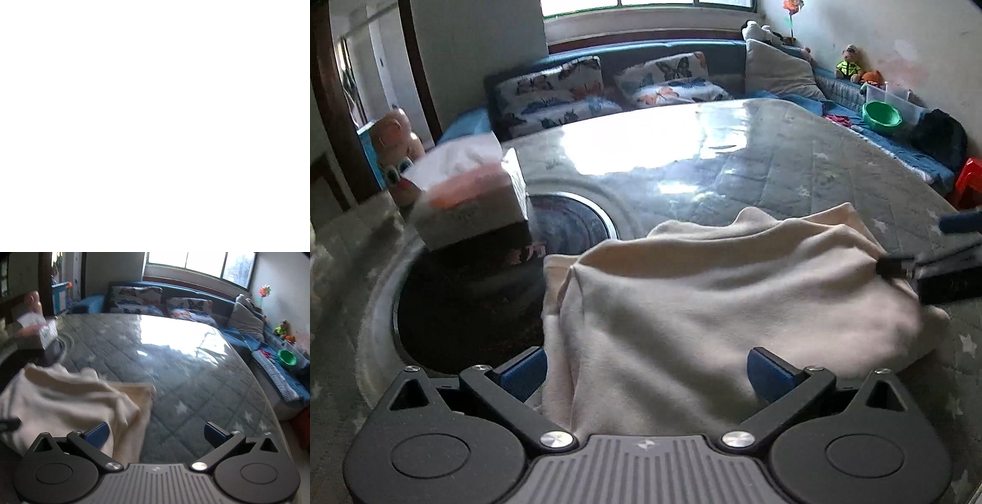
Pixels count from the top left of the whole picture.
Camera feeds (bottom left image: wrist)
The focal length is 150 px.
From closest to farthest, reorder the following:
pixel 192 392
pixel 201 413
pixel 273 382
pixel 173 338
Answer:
pixel 201 413 → pixel 192 392 → pixel 173 338 → pixel 273 382

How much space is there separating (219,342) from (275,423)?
31.5 centimetres

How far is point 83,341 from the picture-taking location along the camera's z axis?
13.55 inches

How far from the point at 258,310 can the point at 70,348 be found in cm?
278.0

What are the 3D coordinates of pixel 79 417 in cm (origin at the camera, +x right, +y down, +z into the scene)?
(-9.1, 4.6, 15.5)

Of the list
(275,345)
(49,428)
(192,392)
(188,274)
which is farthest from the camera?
(188,274)

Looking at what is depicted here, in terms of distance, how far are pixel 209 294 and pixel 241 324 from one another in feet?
2.015

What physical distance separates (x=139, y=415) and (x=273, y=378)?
4.623ft

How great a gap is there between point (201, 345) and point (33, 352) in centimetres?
48.1

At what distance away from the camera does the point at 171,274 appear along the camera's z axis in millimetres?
2015

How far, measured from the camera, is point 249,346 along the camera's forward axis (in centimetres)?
141.5

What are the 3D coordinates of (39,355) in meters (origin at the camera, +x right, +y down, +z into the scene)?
(-0.296, -0.063, 0.288)

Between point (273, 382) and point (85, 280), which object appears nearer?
point (273, 382)

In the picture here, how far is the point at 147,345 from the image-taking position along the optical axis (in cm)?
35.6

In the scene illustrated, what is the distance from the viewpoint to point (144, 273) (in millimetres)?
1982

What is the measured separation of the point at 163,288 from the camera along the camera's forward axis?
159.4 centimetres

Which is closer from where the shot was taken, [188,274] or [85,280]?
[85,280]

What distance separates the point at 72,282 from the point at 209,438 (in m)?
4.497

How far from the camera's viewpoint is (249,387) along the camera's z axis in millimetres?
283

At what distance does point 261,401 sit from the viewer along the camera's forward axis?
254mm

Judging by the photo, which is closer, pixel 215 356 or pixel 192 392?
pixel 192 392

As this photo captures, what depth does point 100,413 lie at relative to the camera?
0.163m

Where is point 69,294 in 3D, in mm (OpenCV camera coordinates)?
(-2099, -2091, 2740)
